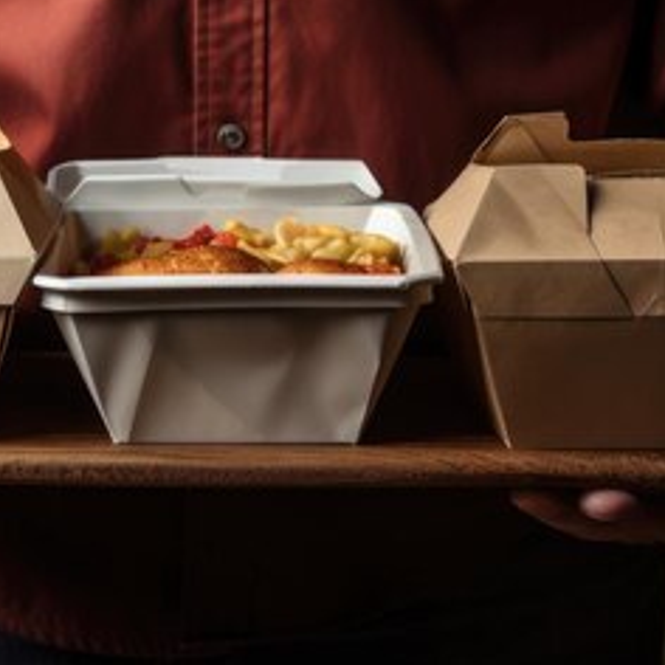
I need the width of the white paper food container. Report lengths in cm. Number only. 12.8
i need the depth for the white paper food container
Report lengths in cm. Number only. 93.7
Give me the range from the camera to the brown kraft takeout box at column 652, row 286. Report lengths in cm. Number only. 93.8
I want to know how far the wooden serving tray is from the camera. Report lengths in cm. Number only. 92.2
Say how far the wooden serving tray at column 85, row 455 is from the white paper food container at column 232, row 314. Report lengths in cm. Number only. 6.9
